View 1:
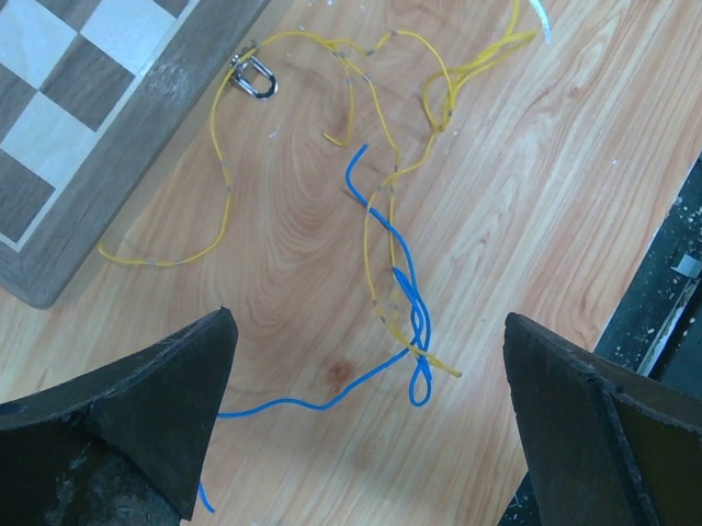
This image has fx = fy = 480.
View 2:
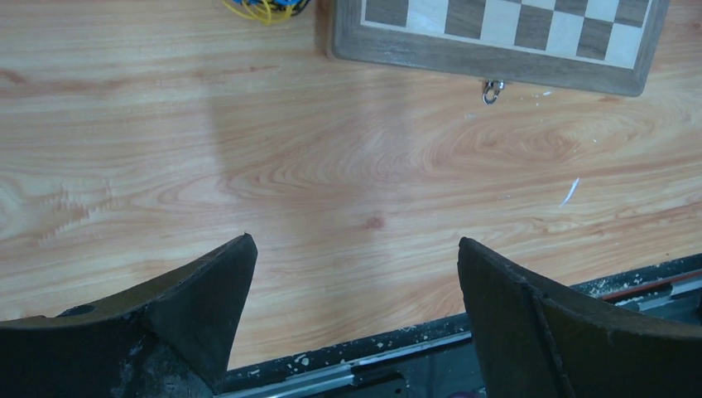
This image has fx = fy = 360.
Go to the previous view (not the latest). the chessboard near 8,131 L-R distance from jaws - Left 6 inches
